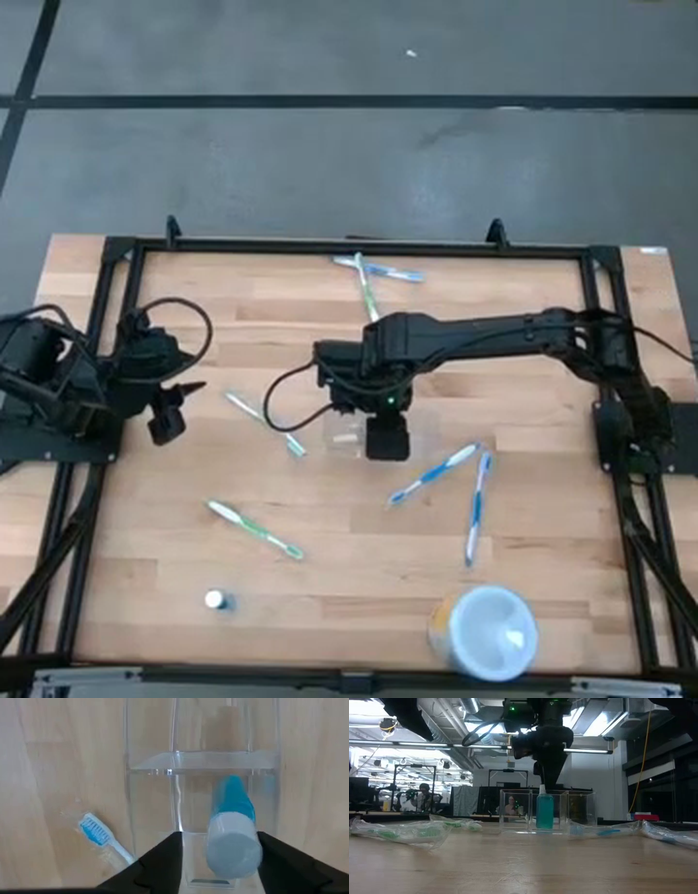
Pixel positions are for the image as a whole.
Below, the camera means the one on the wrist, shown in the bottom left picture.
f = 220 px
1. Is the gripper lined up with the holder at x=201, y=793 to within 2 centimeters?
Yes
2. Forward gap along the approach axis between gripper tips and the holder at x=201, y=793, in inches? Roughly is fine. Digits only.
3
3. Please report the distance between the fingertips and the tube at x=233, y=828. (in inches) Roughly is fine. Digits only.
1
